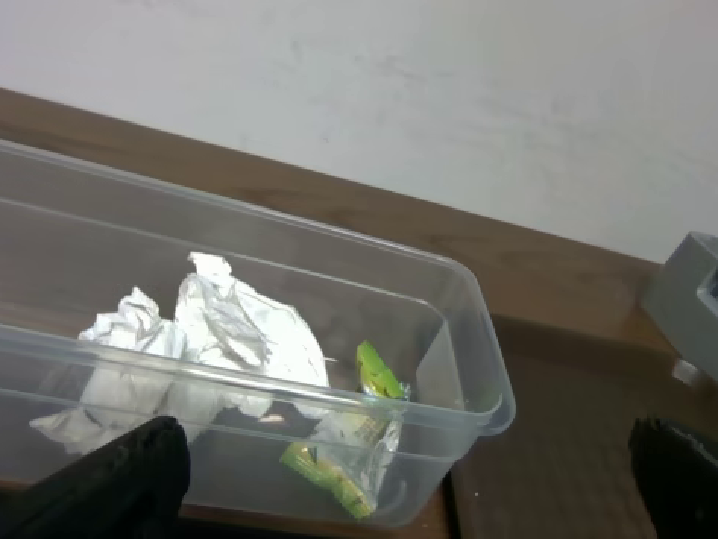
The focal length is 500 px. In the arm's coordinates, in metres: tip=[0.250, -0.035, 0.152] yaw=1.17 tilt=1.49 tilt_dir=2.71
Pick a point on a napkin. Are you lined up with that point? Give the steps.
Napkin: pixel (207, 349)
Spot straight below the gripper: below the picture
Gap right in the picture ~ -0.066 m
Gap up in the picture ~ 0.127 m
Picture right, in the arm's axes = (cos(yaw), sin(yaw)) = (cos(1.17), sin(1.17)) = (0.390, 0.921)
Picture up, in the arm's axes = (-sin(yaw), cos(yaw)) = (-0.921, 0.390)
Move = gap right * picture right + gap up * picture up = -0.066 * (0.390, 0.921) + 0.127 * (-0.921, 0.390) = (-0.143, -0.011) m
Target = tip + move = (0.250, -0.035) + (-0.143, -0.011) = (0.107, -0.046) m
Length of the move = sqrt((-0.143)**2 + (-0.011)**2) = 0.143 m
Lined up (within 0.02 m)? 0.143 >= 0.02, so no
